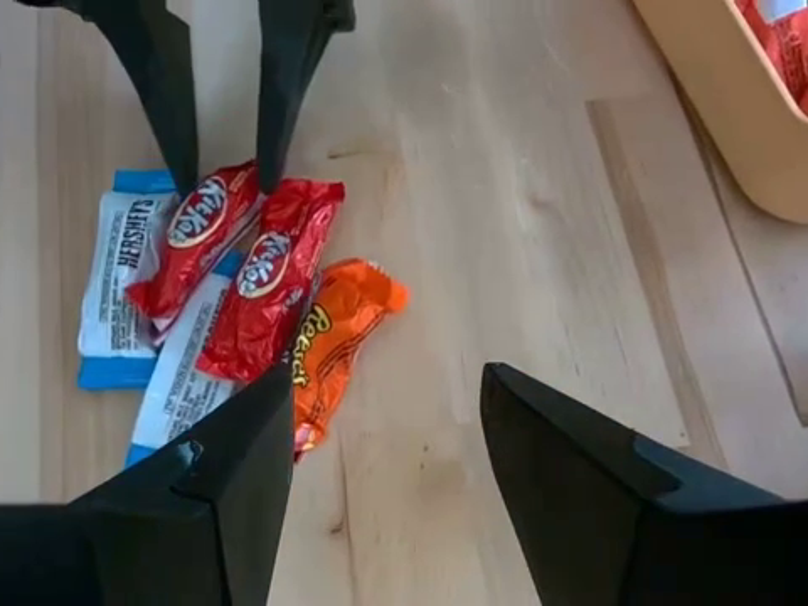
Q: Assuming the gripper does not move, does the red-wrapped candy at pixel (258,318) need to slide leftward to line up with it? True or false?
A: false
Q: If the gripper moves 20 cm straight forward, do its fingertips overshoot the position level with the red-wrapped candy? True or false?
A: true
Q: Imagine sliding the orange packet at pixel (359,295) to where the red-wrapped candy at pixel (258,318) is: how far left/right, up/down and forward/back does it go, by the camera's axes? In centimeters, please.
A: 3.7 cm to the left, 0.9 cm down, 0.3 cm back
